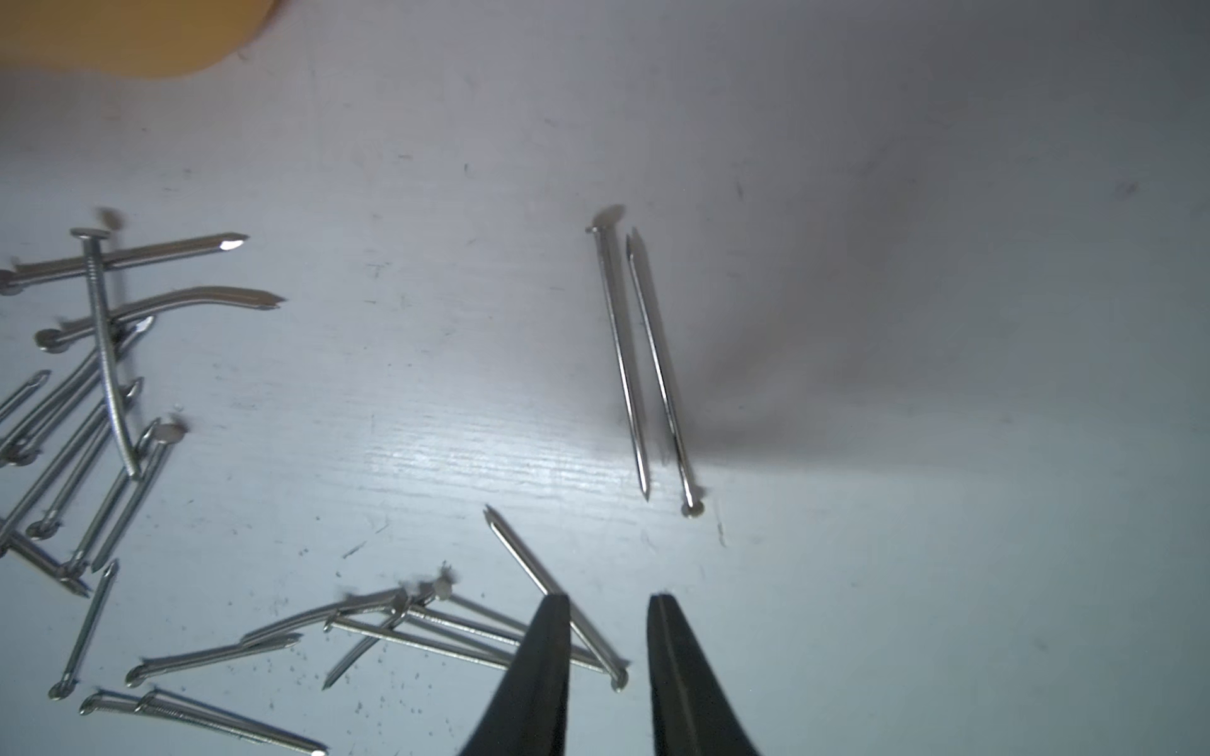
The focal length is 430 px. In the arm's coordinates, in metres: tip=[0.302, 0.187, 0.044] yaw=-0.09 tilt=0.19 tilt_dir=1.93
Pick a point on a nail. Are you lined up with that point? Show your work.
Nail: at (103, 594)
Where the gripper would land: (618, 510)
Offset right in the image ≈ -0.190 m
Offset up in the image ≈ -0.044 m
Image right, in the arm's axes = (cos(yaw), sin(yaw)) = (cos(-0.09), sin(-0.09)) = (0.996, -0.090)
Image up, in the arm's axes = (-sin(yaw), cos(yaw)) = (0.090, 0.996)
Move = offset right × image right + offset up × image up = -0.190 × (0.996, -0.090) + (-0.044) × (0.090, 0.996) = (-0.193, -0.027) m
Goal = tip + move = (0.302, 0.187) + (-0.193, -0.027) = (0.109, 0.160) m
Length of the move = √((-0.193)² + (-0.027)²) = 0.195 m
Lined up (within 0.02 m)? 0.195 ≥ 0.02, so no
